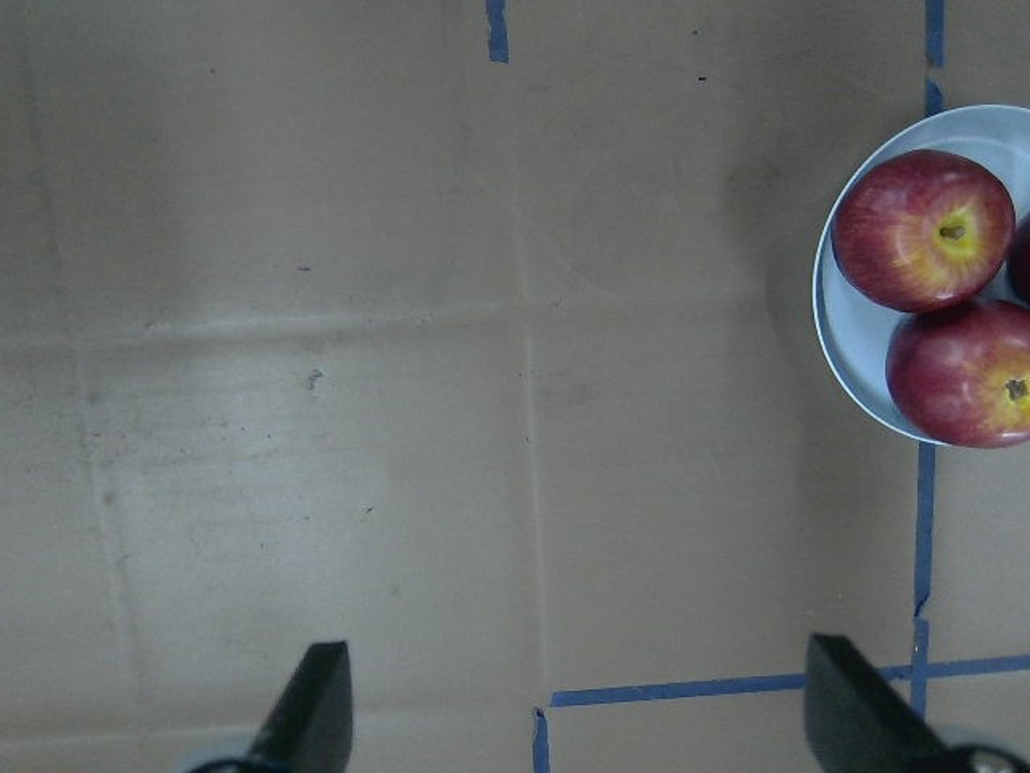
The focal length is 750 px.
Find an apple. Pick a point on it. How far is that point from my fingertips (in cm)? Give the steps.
Where the fingertips would meet: pixel (573, 658), depth ≈ 16.0 cm
Apple: pixel (921, 232), depth ≈ 34.8 cm
Forward = object depth - fingertip depth = 34.8 - 16.0 = 18.8 cm
Right of the fingertips ≈ 17.7 cm
Down from the fingertips ≈ -13.1 cm
Total distance = √(forward² + right² + down²) = √(18.8² + 17.7² + (-13.1)²) = 29.0 cm
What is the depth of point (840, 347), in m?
0.417
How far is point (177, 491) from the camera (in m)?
0.431
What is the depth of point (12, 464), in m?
0.426
